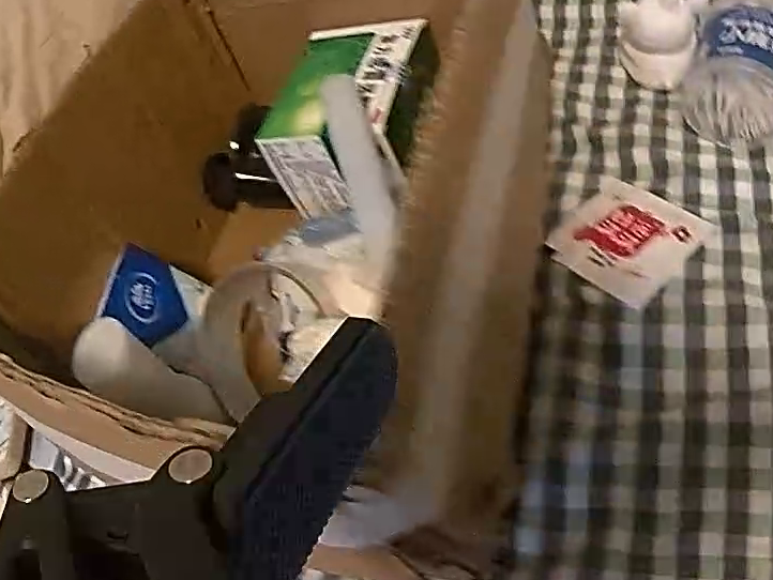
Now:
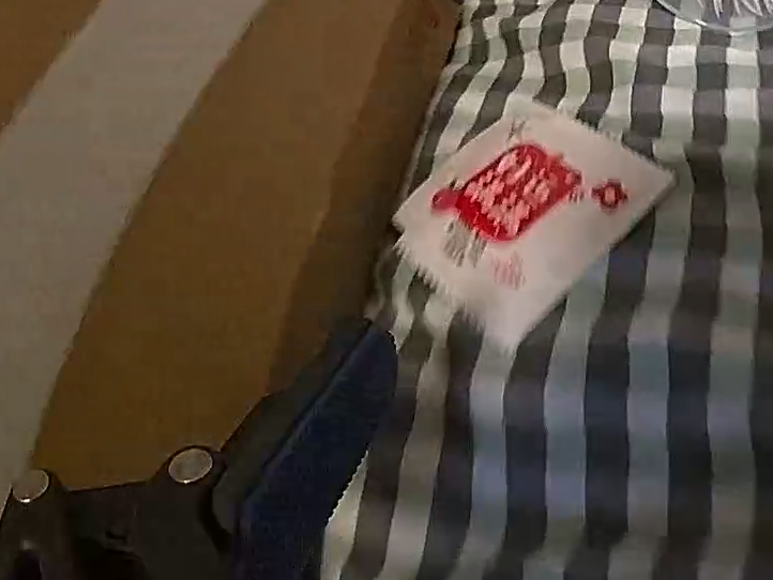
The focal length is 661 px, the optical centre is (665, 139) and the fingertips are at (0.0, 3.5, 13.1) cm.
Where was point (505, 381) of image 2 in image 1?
[640, 326]
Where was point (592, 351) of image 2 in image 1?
[686, 309]
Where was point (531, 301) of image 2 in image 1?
[649, 285]
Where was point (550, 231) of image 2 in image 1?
[653, 250]
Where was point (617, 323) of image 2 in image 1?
[695, 296]
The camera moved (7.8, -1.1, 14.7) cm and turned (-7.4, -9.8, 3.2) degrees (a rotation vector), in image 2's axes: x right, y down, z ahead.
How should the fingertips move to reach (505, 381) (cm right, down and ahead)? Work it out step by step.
In image 1: (640, 326)
Lens distortion: noticeable, but triangulation still works here
Without the rotation = (640, 326) rotated by (7.4, 9.8, -3.2) degrees = (761, 236)
Shift in x = 761 - 505 = 256 px
Pixels from centre = 761 - 665 = 96 px
Depth = (focal length * move right - pixels from centre * move ahead) / shift = (661 * 7.8 - 96 * 14.7) / 256 = (5155.8 - 1411.2) / 256 = 3744.6 / 256 = 14.6 cm
Right of the camera ≈ -3.8 cm
Down from the camera ≈ 5.7 cm
Offset = (right, down, depth) - fingertips = (-3.8, 5.7, 14.6) - (0.0, 3.5, 13.1) = (-3.8, 2.2, 1.5) cm
Would the fingertips close on that exact spot? no
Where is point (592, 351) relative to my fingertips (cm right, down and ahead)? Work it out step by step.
In image 1: (686, 309)
Lens distortion: small
Without the rotation = (686, 309) rotated by (7.4, 9.8, -3.2) degrees = (806, 218)
Shift in x = 806 - 592 = 214 px
Pixels from centre = 806 - 665 = 141 px
Depth = (focal length * move right - pixels from centre * move ahead) / shift = (661 * 7.8 - 141 * 14.7) / 214 = (5155.8 - 2072.7) / 214 = 3083.1 / 214 = 14.4 cm
Right of the camera ≈ -1.7 cm
Down from the camera ≈ 4.8 cm
Offset = (right, down, depth) - fingertips = (-1.7, 4.8, 14.4) - (0.0, 3.5, 13.1) = (-1.7, 1.3, 1.3) cm
Would the fingertips close on that exact spot? maybe
